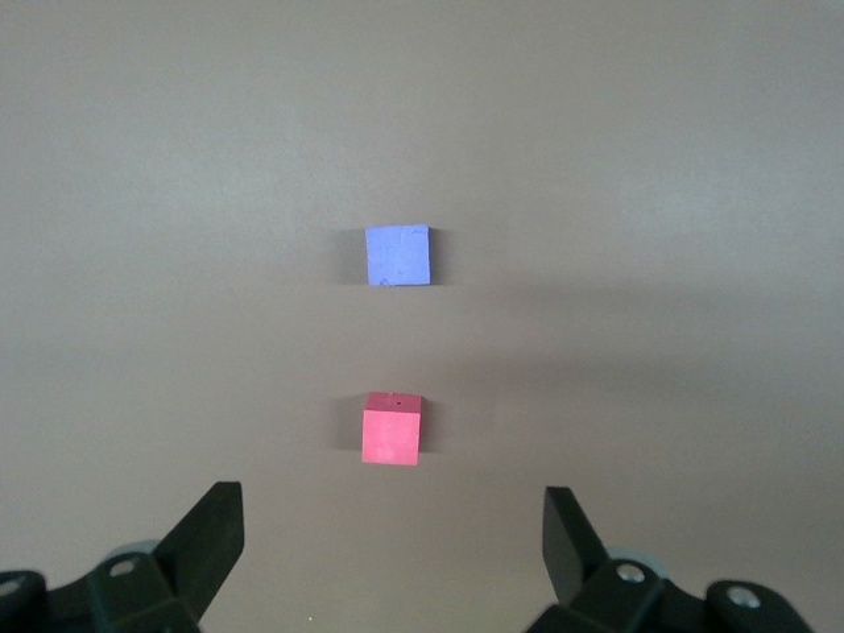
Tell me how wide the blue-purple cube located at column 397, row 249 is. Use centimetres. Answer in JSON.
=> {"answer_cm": 6.0}
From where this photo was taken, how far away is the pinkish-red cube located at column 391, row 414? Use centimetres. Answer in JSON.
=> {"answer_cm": 53.7}
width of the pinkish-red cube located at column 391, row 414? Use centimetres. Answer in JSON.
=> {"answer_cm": 6.0}
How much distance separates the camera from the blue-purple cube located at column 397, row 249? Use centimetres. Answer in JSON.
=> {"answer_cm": 50.6}
